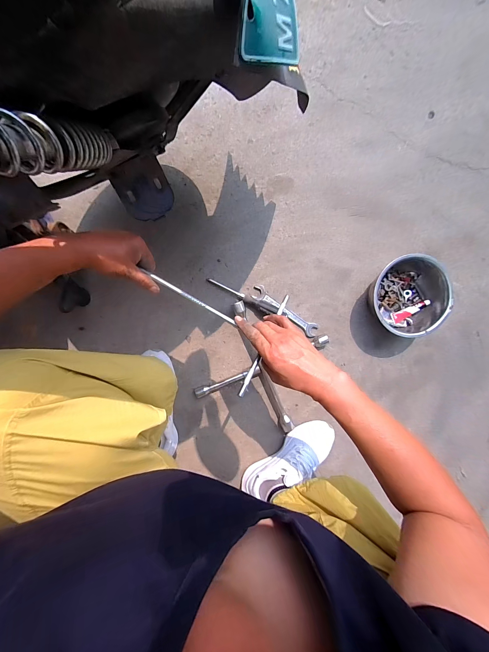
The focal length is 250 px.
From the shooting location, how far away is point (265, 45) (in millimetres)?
226

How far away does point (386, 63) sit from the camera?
0.577m

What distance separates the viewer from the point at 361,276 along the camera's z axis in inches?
24.28

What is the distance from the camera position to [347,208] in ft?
1.967

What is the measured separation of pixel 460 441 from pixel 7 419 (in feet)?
2.993

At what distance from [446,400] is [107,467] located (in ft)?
2.514

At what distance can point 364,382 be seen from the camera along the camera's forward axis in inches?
25.23

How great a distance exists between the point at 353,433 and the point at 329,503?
18.3 centimetres

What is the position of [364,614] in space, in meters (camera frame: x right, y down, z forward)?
(0.087, 0.210, 0.182)

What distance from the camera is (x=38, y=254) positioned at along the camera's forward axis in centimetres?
28.3

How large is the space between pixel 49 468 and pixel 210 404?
1.411 feet

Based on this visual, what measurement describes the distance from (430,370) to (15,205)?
864 mm

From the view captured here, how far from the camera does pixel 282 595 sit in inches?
7.92

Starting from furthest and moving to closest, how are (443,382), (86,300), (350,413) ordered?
1. (443,382)
2. (86,300)
3. (350,413)

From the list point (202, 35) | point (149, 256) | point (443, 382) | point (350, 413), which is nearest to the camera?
point (202, 35)

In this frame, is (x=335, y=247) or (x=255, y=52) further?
(x=335, y=247)

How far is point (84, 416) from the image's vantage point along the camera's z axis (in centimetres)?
22.7

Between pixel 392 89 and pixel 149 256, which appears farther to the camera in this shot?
pixel 392 89

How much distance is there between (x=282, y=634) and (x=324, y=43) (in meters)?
0.957

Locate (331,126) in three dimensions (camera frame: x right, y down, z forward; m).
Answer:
(0.201, -0.461, 0.580)

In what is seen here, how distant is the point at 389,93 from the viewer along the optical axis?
0.582 meters

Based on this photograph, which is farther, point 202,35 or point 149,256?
point 149,256

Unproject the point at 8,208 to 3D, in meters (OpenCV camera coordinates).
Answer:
(-0.301, -0.150, 0.319)
